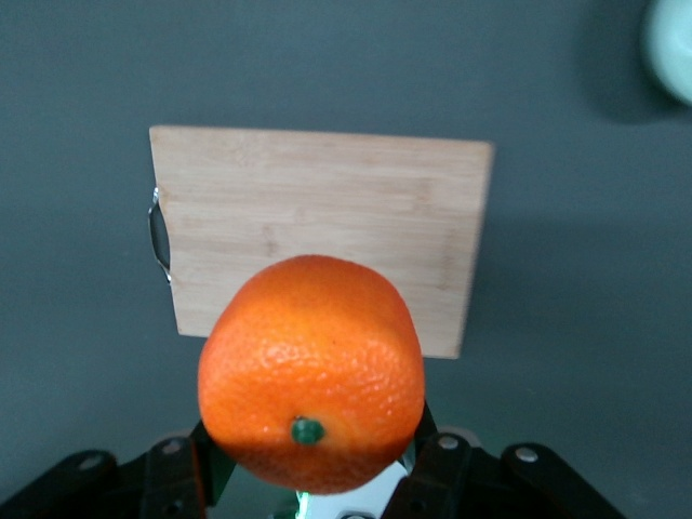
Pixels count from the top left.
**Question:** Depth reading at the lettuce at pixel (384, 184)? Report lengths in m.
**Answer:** I don't see the lettuce anywhere in the frame.

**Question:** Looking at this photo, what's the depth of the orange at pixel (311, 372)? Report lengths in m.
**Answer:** Roughly 0.105 meters from the viewpoint.

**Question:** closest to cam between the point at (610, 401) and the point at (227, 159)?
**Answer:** The point at (227, 159), I think.

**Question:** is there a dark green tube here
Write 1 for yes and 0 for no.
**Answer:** 0

